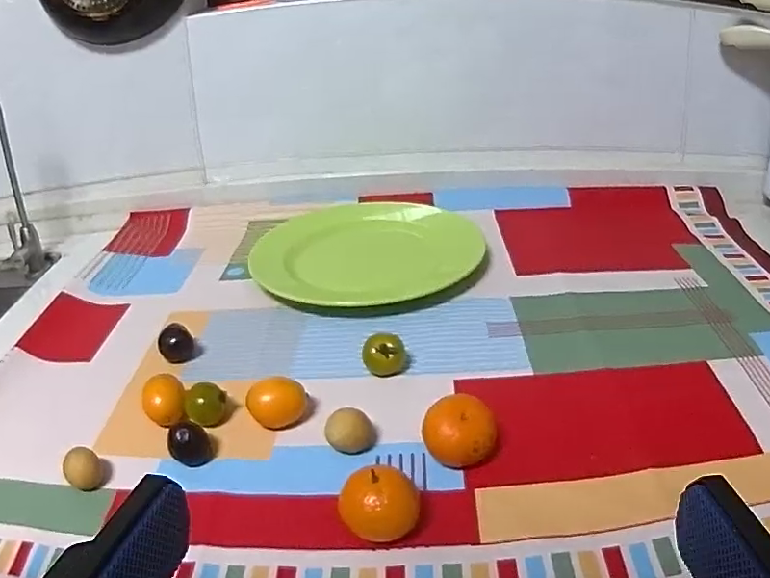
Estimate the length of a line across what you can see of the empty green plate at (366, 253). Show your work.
Physical span ~ 22.0 cm
Opposite edges: (248, 260), (488, 252)
Apparent span = sqrt((488 - 248)**2 + (260 - 252)**2) = 240 px
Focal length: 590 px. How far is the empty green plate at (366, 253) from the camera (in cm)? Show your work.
Distance from the camera = focal length * physical span / apparent span = 590 * 22.0 / 240 = 54.1 cm
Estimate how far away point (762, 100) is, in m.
0.638
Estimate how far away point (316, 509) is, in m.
0.299
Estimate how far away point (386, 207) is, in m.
0.626
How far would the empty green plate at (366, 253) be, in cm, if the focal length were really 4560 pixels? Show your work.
Distance from the camera = focal length * physical span / apparent span = 4560 * 22.0 / 240 = 418.0 cm
